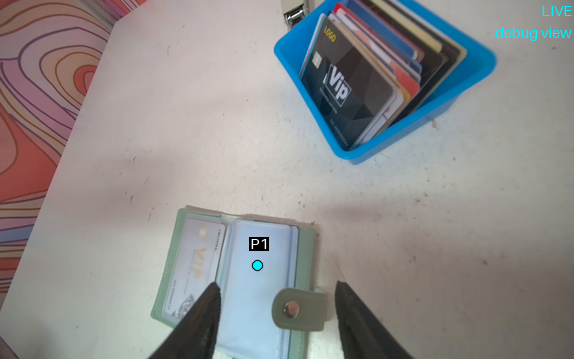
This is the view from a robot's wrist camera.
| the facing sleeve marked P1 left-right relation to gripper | left |
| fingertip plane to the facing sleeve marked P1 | 2in |
